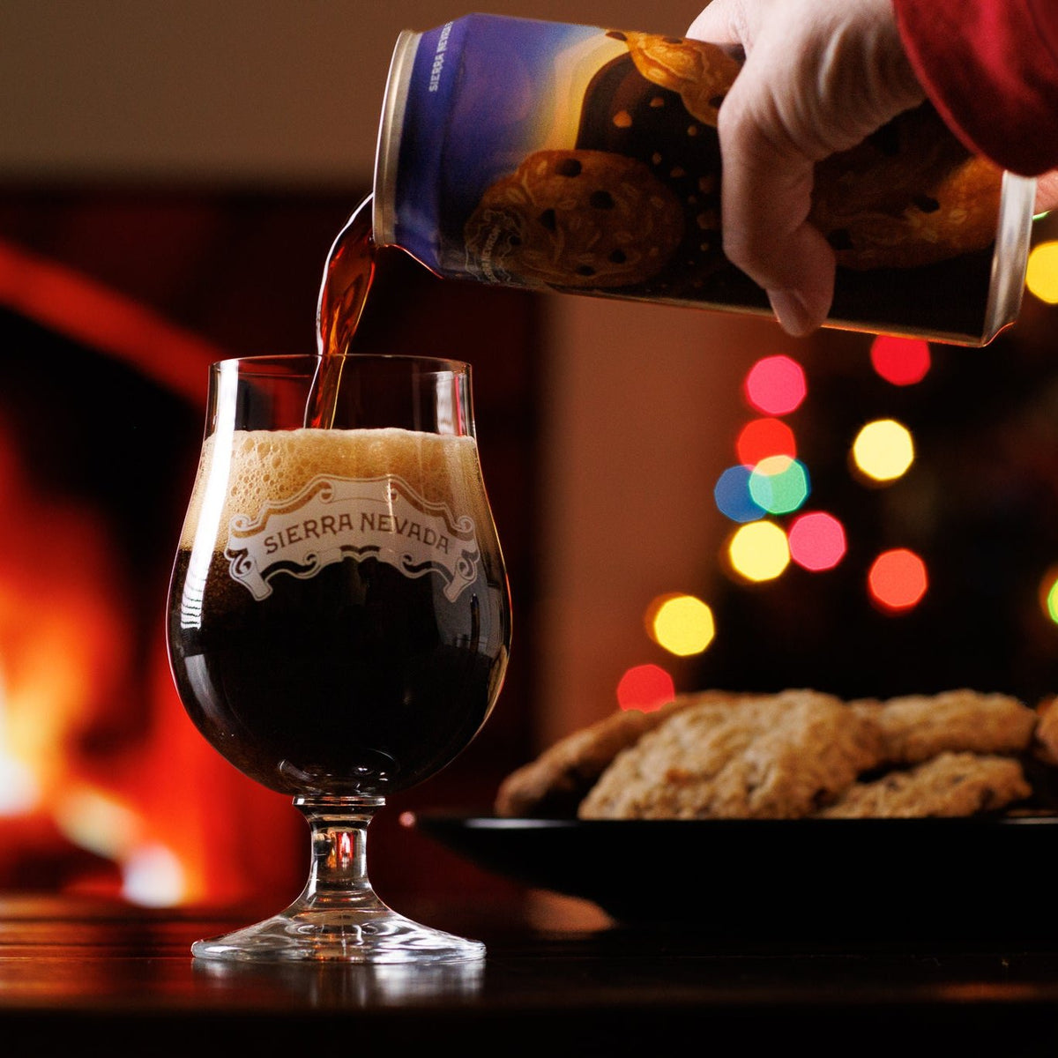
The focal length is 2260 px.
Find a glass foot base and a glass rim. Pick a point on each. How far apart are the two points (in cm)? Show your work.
Glass foot base: at (339, 941), depth ≈ 52.5 cm
Glass rim: at (347, 356), depth ≈ 55.7 cm
Gap in the image plane ≈ 13.8 cm
Depth gap = 55.7 - 52.5 = 3.2 cm
Total distance = √(gap in the image plane² + depth gap²) = √(13.8² + 3.2²) = 14.2 cm
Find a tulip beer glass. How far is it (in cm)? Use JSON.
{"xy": [338, 617], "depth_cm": 53.7}
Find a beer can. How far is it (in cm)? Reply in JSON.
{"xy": [652, 184], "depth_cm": 56.1}
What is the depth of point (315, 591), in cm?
53.8
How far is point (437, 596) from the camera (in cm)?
54.7
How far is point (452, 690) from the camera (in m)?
0.550
